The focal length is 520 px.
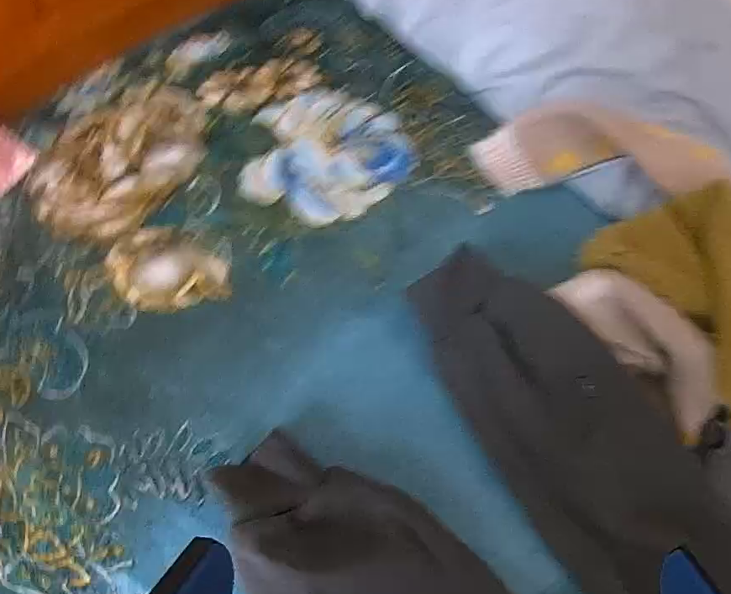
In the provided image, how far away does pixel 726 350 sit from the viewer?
0.358m

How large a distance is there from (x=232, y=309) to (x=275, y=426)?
11.4 centimetres

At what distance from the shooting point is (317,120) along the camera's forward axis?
1.925 feet

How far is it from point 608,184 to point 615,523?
381 millimetres

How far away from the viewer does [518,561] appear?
1.181 ft

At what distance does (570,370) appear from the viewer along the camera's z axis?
40.8cm

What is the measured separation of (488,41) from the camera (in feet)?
1.958

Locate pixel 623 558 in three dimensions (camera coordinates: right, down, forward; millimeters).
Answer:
(215, 216, 353)

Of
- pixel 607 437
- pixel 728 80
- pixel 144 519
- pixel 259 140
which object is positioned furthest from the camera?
pixel 728 80

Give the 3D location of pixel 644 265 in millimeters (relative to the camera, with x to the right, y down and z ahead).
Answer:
(244, -35, 410)

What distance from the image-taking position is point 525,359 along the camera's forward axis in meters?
0.414

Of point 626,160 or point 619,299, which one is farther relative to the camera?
point 626,160

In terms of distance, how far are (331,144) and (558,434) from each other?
1.280ft

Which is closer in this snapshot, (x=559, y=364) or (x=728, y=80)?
(x=559, y=364)

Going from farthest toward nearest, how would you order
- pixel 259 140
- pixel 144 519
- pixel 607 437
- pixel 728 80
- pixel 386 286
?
pixel 728 80 → pixel 259 140 → pixel 386 286 → pixel 607 437 → pixel 144 519

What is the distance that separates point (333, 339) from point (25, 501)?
30.2 cm

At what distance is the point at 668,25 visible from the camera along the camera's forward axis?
55.7 cm

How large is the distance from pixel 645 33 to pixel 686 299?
0.398 meters

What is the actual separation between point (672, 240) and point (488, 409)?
9.73 inches

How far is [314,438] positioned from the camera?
396 mm

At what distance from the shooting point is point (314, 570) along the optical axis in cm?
29.7

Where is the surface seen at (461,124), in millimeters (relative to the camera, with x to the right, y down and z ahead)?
(114, -221, 621)

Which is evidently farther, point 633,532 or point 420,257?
point 420,257
